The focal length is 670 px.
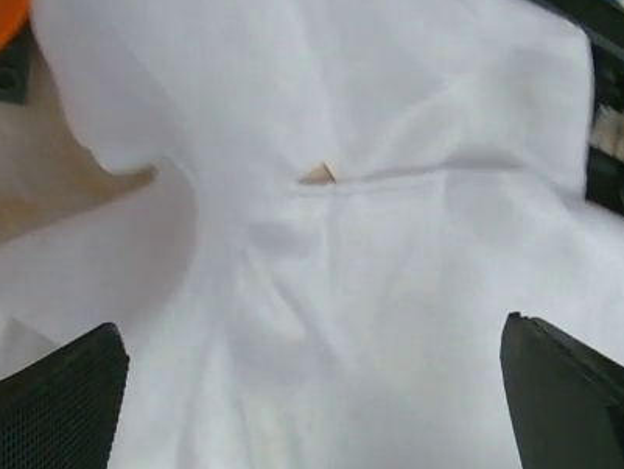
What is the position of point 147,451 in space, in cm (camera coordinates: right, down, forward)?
(-6.4, 8.4, 26.1)

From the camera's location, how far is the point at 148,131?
28.3 centimetres

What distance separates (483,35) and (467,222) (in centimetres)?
8.5

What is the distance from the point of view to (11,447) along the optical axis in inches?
3.58

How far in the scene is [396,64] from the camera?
30.1 centimetres

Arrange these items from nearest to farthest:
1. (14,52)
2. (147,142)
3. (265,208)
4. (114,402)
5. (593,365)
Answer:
(593,365), (114,402), (14,52), (147,142), (265,208)

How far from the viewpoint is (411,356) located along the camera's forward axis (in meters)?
0.32

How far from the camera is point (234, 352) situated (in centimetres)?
29.2

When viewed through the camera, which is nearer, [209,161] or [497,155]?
[209,161]

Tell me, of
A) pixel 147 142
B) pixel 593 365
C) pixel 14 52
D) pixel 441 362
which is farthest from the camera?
pixel 441 362

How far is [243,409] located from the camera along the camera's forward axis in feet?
0.95

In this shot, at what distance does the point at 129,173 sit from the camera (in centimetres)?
28.3

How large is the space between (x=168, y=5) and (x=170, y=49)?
18mm

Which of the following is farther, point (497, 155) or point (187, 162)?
point (497, 155)

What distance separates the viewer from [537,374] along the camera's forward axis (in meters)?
0.13

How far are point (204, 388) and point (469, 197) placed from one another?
14.9cm

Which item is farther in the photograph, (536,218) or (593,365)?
(536,218)

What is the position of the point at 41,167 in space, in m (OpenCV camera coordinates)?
(-0.108, -0.027, 0.270)

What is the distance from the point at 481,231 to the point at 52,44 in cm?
20.4

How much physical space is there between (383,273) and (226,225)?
8.0 centimetres

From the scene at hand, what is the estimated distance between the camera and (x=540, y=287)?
1.074 feet

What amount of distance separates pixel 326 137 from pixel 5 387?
223 mm

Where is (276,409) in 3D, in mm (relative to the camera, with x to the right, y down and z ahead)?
(-16, 78, 300)
